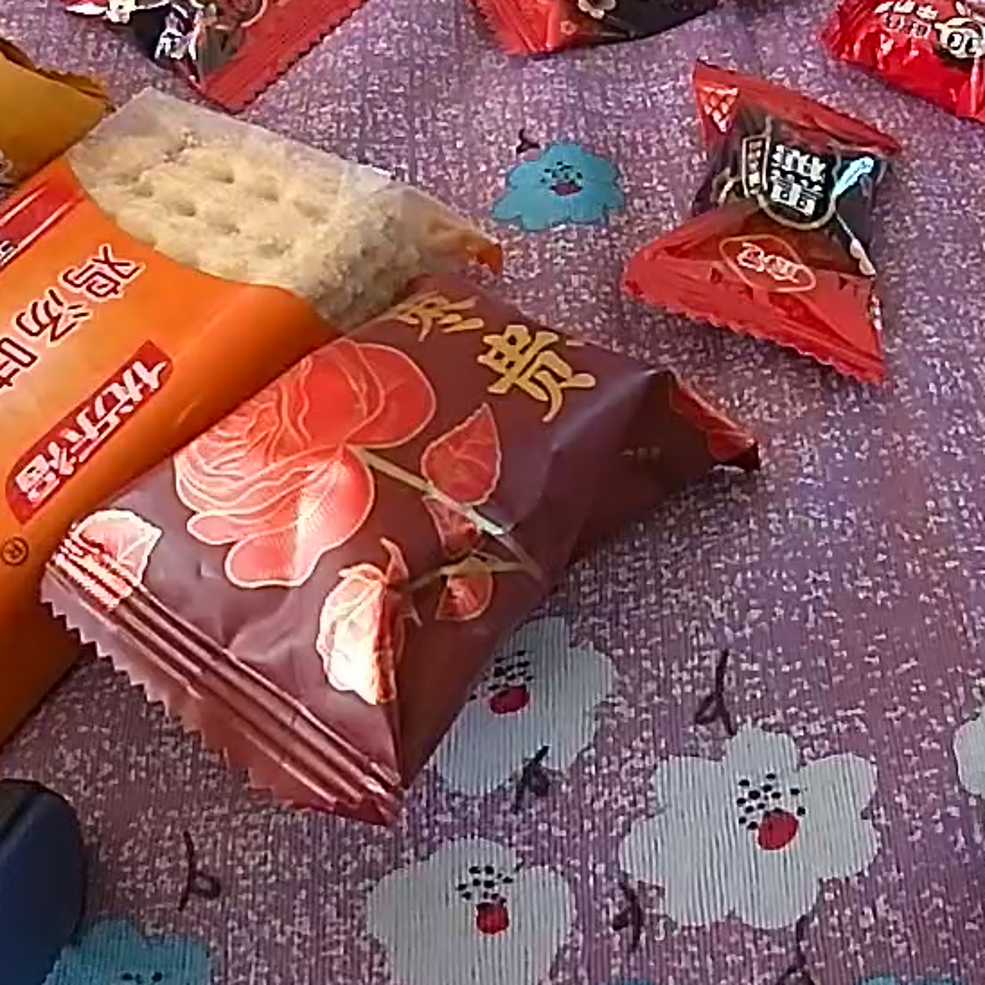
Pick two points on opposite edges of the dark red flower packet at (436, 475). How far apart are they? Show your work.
Real size ≈ 5.6 cm
Edge pixels: (179, 722), (579, 339)
Apparent size = √((579 - 179)² + (722 - 339)²) = 554 px
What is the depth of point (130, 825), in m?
0.112
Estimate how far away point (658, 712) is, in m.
0.120
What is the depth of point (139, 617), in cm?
10.3
